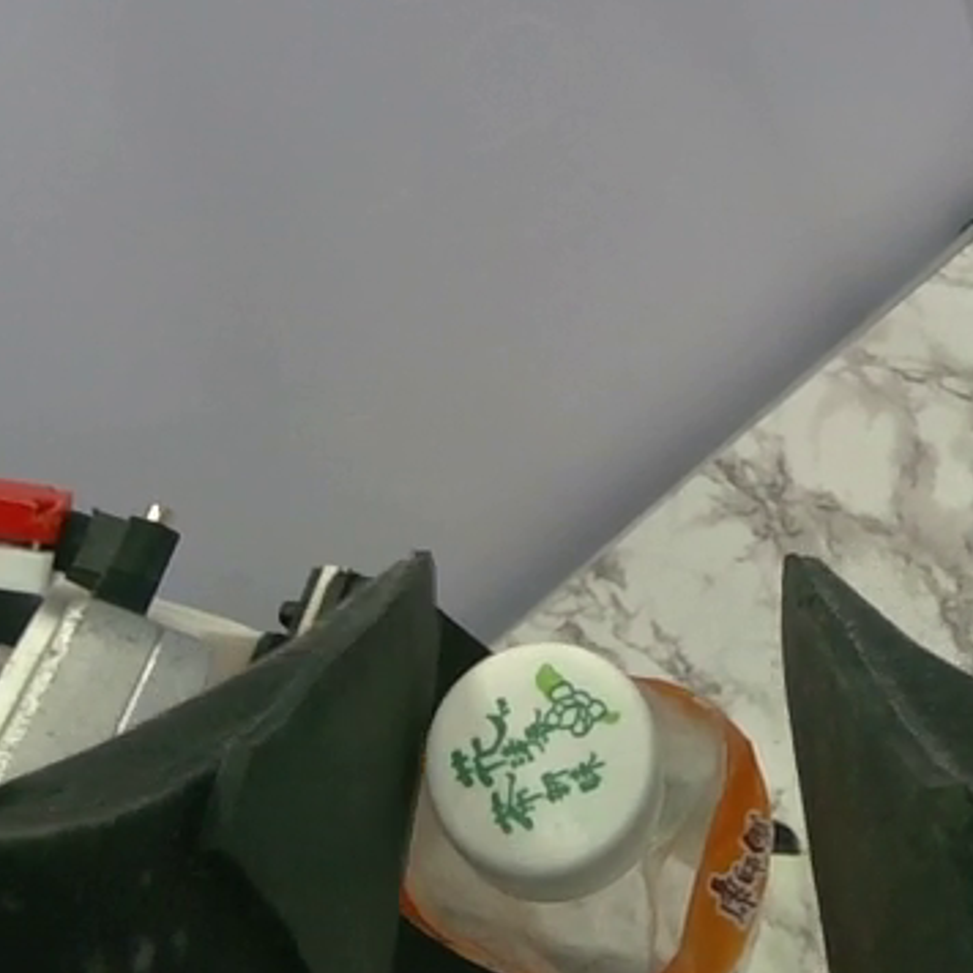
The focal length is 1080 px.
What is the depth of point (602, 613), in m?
0.796
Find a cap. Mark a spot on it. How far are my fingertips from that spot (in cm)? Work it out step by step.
Where the fingertips would meet: at (605, 583), depth ≈ 14.9 cm
Cap: at (545, 788), depth ≈ 13.2 cm
Forward = object depth - fingertip depth = 13.2 - 14.9 = -1.7 cm
Right of the fingertips ≈ -0.7 cm
Down from the fingertips ≈ 2.3 cm
Straight-line distance = √(forward² + right² + down²) = √((-1.7)² + (-0.7)² + 2.3²) = 2.9 cm
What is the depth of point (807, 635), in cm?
12.5
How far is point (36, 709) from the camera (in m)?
0.155
